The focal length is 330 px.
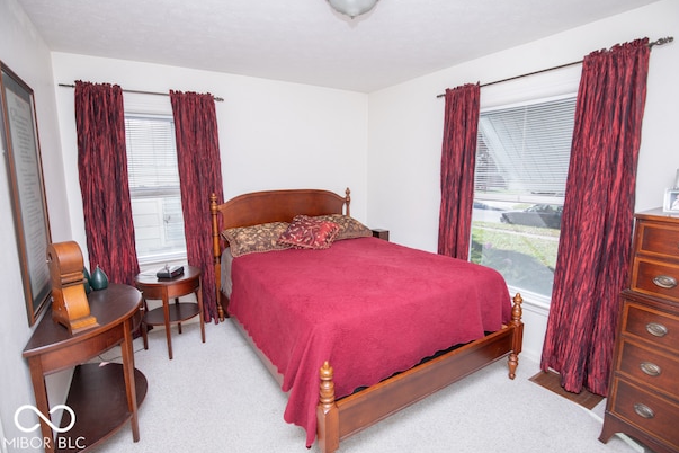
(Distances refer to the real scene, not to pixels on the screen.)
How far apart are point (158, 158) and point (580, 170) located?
3713 mm

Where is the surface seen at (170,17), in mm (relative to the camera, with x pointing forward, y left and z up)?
(2245, 1133, 1402)

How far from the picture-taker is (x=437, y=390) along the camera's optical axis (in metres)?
2.08

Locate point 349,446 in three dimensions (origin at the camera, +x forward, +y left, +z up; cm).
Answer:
(192, -6, -127)

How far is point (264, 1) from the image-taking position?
6.68ft

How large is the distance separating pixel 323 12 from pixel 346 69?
1270 mm

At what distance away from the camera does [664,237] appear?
1.67 meters

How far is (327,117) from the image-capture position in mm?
4270

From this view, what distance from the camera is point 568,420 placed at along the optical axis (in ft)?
6.96

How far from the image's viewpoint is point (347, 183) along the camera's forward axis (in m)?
4.59

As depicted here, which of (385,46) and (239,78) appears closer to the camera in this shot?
(385,46)

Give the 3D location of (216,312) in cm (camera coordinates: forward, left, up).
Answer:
(355, 131, -92)

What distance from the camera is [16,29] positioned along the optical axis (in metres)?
1.91

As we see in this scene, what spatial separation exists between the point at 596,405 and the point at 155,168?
420 cm

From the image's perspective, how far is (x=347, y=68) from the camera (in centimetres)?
339

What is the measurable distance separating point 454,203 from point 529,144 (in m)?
0.82

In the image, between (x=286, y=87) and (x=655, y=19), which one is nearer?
(x=655, y=19)

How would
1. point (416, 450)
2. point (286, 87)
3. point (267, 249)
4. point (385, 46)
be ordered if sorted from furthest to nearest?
point (286, 87) > point (267, 249) > point (385, 46) > point (416, 450)

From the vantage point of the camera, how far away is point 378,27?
2426mm

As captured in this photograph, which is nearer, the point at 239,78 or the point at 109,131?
the point at 109,131

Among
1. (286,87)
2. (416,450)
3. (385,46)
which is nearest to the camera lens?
(416,450)

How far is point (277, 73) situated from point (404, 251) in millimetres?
2314

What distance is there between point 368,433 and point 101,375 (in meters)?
1.82
